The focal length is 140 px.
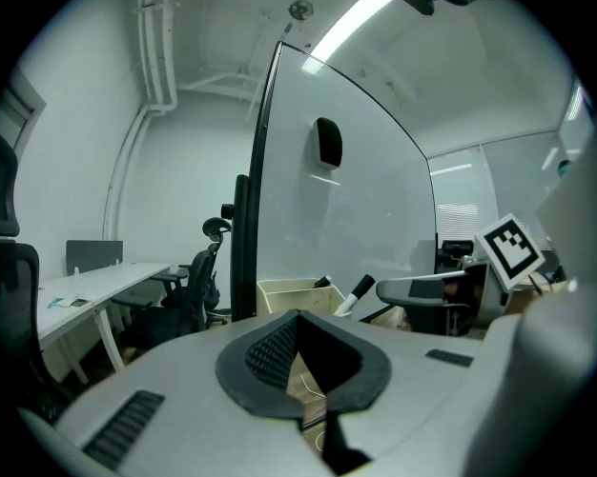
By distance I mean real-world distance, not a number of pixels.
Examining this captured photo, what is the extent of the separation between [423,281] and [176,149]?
8.251ft

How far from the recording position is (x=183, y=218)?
152.2 centimetres

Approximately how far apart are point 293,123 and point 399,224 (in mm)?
459

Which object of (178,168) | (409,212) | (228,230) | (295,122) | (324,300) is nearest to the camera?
(324,300)

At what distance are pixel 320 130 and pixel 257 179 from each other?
17.1cm

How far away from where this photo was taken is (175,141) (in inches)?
54.33

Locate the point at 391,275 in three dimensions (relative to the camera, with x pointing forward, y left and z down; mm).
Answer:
(421, -307, 123)

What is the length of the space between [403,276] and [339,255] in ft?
1.23

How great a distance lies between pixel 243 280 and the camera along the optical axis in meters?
0.21

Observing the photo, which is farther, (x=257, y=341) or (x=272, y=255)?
(x=272, y=255)

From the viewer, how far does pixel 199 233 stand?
1.64m

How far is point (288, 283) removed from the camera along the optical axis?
244 mm

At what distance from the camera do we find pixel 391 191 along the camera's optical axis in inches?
17.03

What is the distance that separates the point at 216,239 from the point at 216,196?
3.247ft

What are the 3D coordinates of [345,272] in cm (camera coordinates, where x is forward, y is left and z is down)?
(31.4, -10.7, 7.8)

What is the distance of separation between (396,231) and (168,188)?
7.468 ft

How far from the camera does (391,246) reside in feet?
1.38

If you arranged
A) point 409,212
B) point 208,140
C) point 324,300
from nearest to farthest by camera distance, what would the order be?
point 324,300 < point 409,212 < point 208,140

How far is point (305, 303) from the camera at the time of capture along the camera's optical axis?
0.21 m

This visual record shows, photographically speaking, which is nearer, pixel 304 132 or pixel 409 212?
pixel 304 132

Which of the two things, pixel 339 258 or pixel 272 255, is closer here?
pixel 272 255

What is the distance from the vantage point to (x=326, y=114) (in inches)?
11.96

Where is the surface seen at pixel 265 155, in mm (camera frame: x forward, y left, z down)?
(230, 58, -147)
